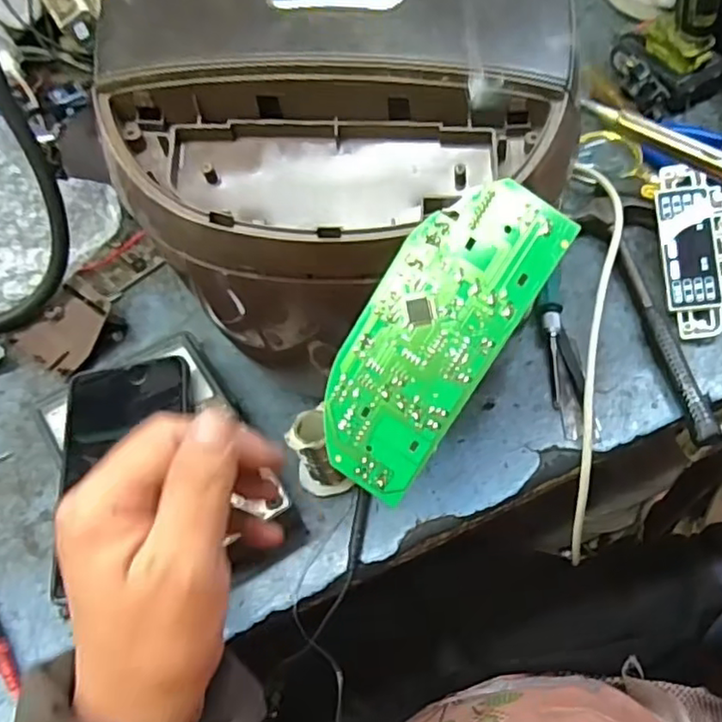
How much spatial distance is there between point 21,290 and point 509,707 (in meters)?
0.486

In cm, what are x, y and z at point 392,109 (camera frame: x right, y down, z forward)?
(2.1, -12.0, 33.3)

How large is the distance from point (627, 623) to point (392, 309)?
47.1 cm

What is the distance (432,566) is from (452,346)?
290 mm

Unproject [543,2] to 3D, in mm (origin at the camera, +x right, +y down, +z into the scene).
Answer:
(99, -182, 340)

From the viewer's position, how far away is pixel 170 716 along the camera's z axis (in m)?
0.258

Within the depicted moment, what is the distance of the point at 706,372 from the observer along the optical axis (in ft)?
1.565

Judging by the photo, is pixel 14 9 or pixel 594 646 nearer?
pixel 594 646

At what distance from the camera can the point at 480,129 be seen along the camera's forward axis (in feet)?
1.075

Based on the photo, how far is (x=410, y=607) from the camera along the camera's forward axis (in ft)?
1.695

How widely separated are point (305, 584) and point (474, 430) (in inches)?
6.55

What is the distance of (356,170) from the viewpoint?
0.337 m

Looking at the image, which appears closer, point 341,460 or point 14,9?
point 341,460

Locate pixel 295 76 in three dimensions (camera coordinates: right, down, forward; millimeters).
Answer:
(-24, -130, 332)

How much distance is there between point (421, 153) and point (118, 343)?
1.093ft

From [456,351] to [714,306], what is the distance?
325 mm

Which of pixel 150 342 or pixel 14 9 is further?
pixel 14 9

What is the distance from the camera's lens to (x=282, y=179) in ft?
1.117

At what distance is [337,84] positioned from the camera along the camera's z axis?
1.089 ft

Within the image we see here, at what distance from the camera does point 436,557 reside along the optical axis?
51.9cm

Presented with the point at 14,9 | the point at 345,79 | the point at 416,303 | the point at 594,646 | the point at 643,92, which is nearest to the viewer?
the point at 416,303

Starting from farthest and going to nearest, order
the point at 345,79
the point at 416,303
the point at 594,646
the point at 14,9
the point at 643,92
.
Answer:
the point at 14,9 > the point at 643,92 > the point at 594,646 > the point at 345,79 > the point at 416,303

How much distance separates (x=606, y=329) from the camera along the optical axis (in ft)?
1.683
